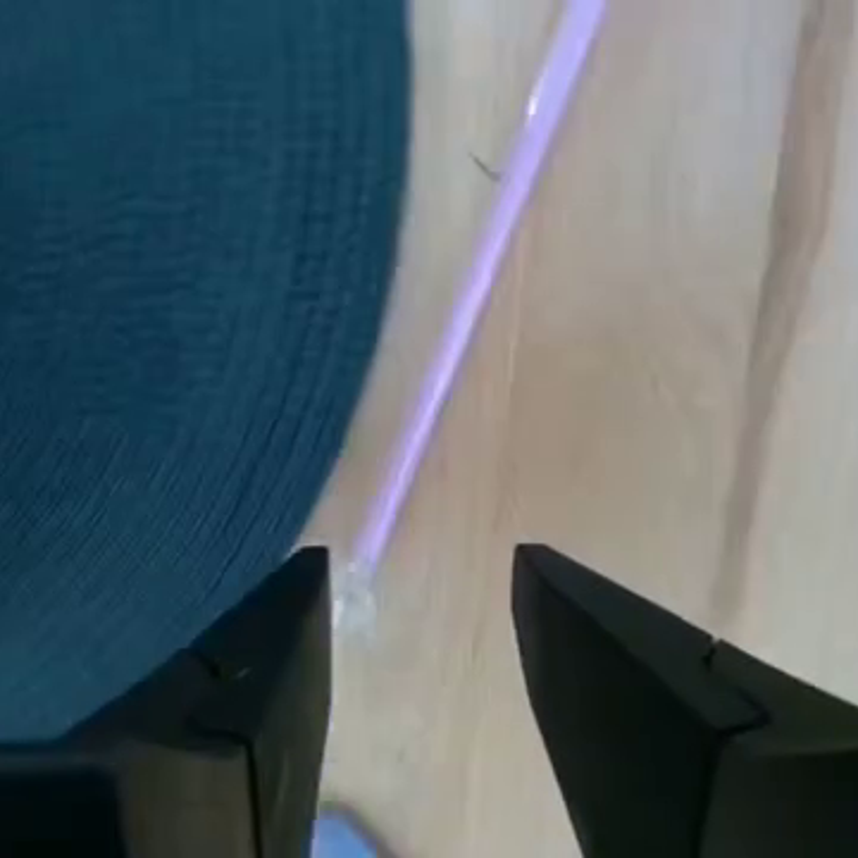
### How far is the fingertip position from the thin pink plastic straw?
6.1 cm.

